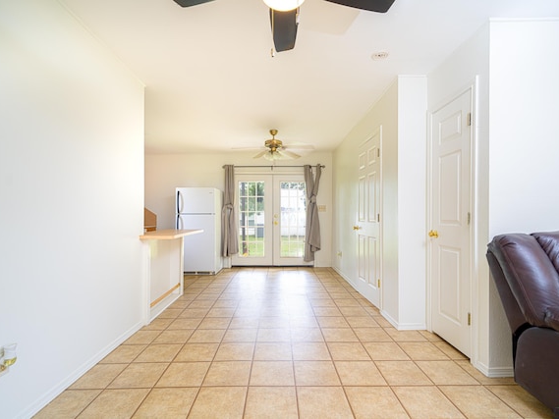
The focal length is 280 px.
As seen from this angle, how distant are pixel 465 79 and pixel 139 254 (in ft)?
10.1

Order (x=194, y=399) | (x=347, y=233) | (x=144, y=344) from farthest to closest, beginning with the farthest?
1. (x=347, y=233)
2. (x=144, y=344)
3. (x=194, y=399)

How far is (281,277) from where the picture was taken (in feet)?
16.3

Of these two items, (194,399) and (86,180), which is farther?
(86,180)

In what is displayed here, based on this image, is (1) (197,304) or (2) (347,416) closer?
(2) (347,416)

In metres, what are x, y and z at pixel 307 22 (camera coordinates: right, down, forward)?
(0.18, -1.20, 1.79)

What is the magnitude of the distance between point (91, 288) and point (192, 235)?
129 inches

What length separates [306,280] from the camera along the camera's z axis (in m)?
4.72

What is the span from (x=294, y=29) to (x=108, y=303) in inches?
90.9

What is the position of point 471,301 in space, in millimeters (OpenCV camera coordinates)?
(1370, 660, 1953)

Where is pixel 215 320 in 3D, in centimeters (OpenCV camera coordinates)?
(-66, 115, 293)

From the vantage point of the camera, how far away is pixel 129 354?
2199 millimetres

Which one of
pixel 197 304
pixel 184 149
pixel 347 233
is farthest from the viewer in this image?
pixel 184 149

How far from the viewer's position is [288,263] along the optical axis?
5.94 metres

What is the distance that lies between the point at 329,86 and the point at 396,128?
0.77 meters

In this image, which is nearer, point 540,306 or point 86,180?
point 540,306

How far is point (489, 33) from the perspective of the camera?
5.82 feet

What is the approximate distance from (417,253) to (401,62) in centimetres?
169

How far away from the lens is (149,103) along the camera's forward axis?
10.6 feet

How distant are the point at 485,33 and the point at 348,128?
236cm

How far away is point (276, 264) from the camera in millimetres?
5938

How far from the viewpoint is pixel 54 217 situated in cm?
169

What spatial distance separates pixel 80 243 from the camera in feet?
6.21
